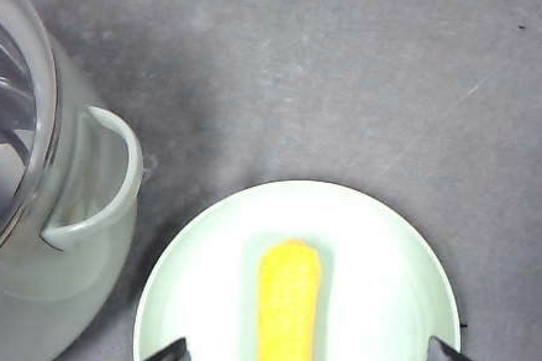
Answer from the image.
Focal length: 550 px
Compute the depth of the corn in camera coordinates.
32.4 centimeters
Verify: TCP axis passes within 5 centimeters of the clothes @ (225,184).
I can't spot any clothes.
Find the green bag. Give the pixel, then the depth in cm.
I can't find the green bag in this picture.
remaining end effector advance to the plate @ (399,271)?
22.2 centimeters
